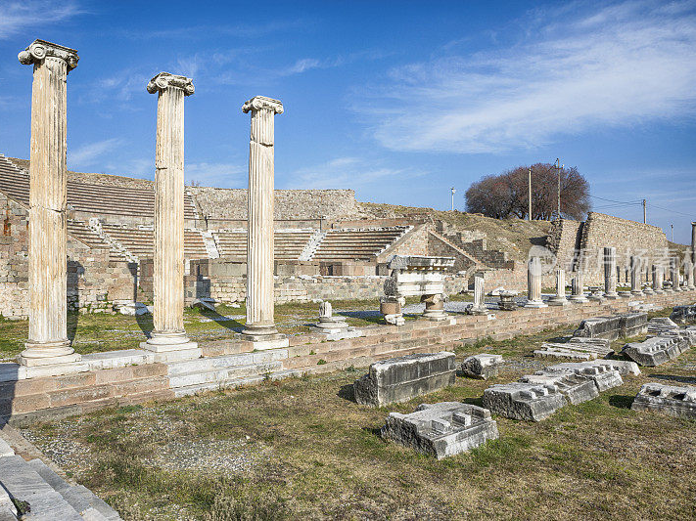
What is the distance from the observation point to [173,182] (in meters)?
8.06

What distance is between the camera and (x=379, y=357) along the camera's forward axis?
10071mm

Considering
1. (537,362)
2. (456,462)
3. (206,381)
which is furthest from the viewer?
(537,362)

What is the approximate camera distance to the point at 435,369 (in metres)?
7.39

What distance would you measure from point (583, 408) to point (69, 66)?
29.1 ft

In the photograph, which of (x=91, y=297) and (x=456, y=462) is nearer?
(x=456, y=462)

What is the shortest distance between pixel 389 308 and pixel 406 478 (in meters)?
7.53

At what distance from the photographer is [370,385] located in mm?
6563

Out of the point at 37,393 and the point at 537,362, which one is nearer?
the point at 37,393

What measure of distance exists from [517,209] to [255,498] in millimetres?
57434

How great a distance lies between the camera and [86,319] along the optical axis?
524 inches

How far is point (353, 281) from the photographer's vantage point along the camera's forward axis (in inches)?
820

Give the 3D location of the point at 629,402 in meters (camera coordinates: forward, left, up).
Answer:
(6.74, -4.07, -2.05)

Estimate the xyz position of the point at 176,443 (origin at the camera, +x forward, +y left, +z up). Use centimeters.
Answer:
(513, 186, -199)

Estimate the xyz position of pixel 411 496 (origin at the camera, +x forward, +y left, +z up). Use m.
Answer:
(3.94, -0.53, -1.98)

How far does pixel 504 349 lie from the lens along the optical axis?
11.7 metres

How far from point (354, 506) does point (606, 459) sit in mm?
2691

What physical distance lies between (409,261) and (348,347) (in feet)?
9.51

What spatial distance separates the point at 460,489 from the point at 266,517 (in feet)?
5.50

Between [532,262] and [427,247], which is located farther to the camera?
[427,247]

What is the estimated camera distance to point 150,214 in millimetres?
32474

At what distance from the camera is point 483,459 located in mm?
4691

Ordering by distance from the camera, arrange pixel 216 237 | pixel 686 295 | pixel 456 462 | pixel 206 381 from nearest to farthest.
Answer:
pixel 456 462
pixel 206 381
pixel 686 295
pixel 216 237
